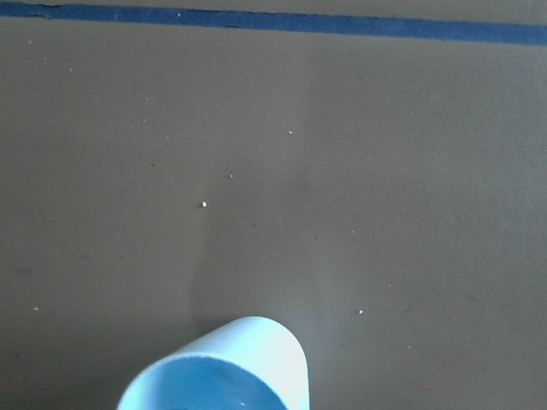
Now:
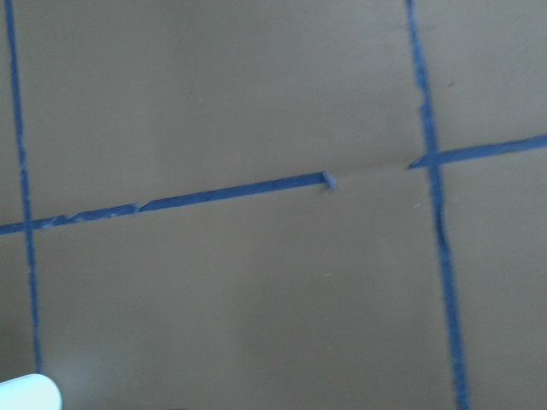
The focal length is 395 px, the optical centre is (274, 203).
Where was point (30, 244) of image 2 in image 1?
out of view
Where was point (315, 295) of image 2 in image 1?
out of view
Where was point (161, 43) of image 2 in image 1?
out of view
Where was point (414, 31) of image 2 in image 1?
out of view
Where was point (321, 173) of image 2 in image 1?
out of view
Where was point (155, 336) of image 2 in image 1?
out of view
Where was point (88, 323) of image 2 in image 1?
out of view
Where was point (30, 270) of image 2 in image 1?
out of view
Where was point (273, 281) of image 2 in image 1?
out of view
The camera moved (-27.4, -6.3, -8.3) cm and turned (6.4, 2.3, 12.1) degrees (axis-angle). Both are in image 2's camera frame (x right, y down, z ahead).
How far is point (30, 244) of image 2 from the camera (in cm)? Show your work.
Match in image 1: out of view, so can't triangulate
Depth: about 38.8 cm
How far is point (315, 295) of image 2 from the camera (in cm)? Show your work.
Match in image 1: out of view, so can't triangulate
Depth: about 34.4 cm
